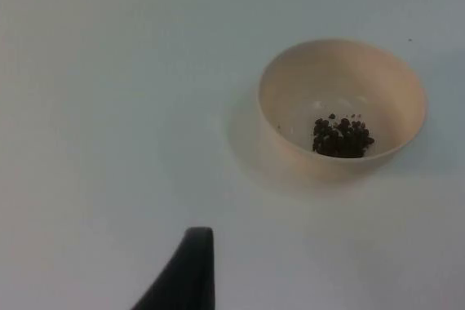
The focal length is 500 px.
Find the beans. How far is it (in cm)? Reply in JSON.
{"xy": [339, 136], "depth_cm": 48.6}
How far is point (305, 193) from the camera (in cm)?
45.2
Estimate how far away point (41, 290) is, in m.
0.402
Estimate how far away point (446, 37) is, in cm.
58.2
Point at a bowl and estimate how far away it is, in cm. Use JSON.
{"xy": [289, 81], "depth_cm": 49.4}
